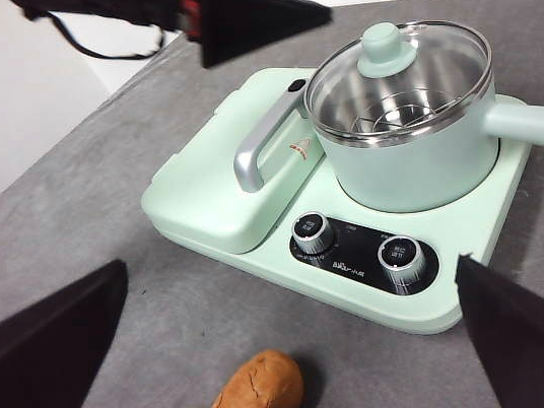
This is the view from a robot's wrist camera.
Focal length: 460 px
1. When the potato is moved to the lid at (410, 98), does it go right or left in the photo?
Right
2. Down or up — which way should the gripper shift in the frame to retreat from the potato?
Up
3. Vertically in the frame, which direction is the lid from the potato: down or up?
Up
